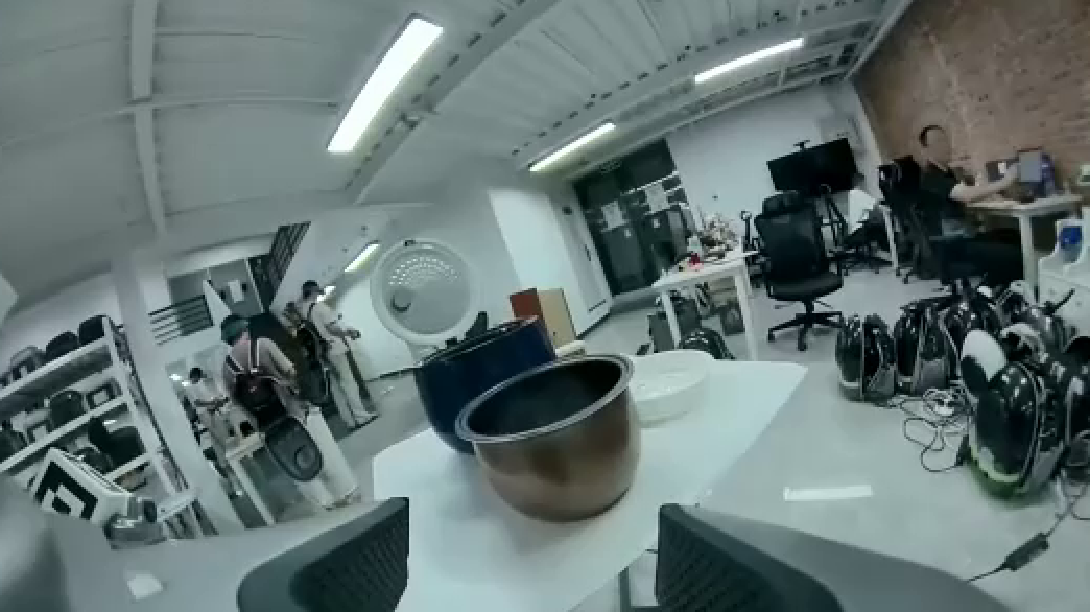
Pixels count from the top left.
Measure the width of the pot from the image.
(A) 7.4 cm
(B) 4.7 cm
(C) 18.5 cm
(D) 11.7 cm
(C) 18.5 cm
